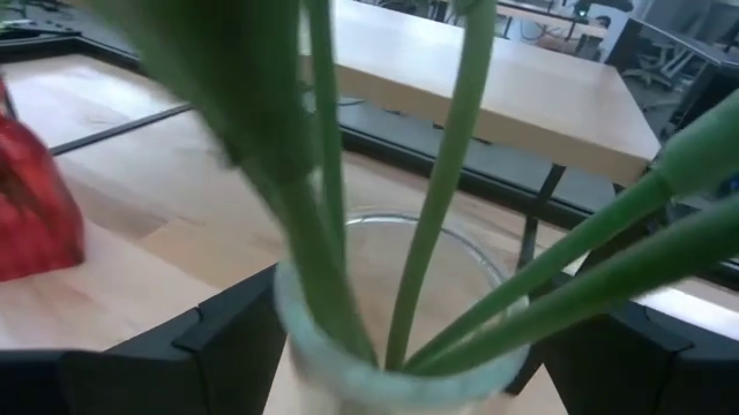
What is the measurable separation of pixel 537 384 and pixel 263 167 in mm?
231

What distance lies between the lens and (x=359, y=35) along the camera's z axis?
0.714ft

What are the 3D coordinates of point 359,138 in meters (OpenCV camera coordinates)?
(-0.012, -0.078, 0.413)

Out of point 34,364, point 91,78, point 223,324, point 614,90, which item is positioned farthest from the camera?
point 91,78

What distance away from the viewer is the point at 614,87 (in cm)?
22.2

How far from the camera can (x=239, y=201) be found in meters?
0.312

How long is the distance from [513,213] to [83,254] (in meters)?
0.348

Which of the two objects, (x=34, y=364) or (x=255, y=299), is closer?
(x=34, y=364)

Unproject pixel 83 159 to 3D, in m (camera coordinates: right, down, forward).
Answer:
(-0.248, -0.043, 0.321)

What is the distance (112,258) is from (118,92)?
29.3cm

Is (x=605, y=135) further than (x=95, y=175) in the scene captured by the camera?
No

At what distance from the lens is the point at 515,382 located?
0.677ft

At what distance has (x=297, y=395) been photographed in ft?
0.621

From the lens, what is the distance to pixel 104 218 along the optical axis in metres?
0.269

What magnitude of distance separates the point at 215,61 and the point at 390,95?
12.6cm

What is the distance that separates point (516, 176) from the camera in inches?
15.29

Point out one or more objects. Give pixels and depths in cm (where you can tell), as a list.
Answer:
- green tulip stems (445, 173): 7.0 cm
- clear glass vase (398, 386)

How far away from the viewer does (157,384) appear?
0.049 meters
